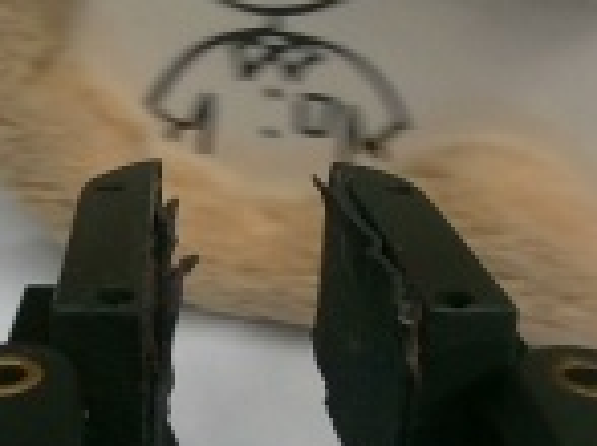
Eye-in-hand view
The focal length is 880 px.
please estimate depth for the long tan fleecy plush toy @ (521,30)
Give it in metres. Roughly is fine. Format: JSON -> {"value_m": 0.15}
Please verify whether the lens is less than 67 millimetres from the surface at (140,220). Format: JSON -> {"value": false}
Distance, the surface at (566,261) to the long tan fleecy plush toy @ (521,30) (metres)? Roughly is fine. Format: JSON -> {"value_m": 0.04}
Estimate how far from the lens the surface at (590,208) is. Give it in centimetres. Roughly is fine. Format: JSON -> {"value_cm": 17}
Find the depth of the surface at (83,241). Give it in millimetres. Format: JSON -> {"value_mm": 86}
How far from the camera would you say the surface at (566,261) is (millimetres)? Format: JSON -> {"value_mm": 165}
